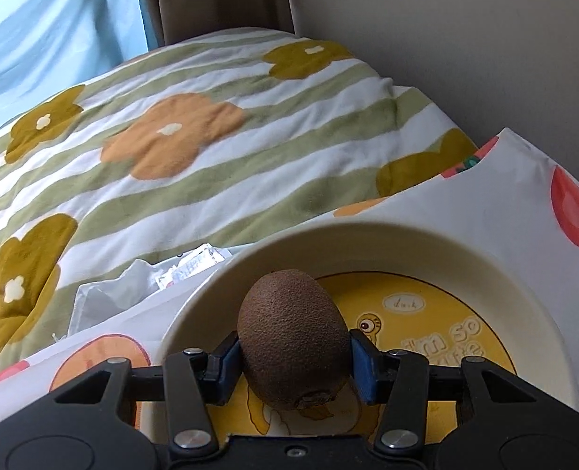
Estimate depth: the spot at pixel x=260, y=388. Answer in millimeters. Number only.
127
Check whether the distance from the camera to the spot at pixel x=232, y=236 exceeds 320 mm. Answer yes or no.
yes
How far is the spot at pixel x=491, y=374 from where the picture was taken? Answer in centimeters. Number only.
8.3
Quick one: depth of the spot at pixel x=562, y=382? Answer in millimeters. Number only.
120
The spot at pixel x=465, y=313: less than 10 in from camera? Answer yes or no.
yes
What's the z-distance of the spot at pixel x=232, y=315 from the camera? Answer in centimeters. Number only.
16.8
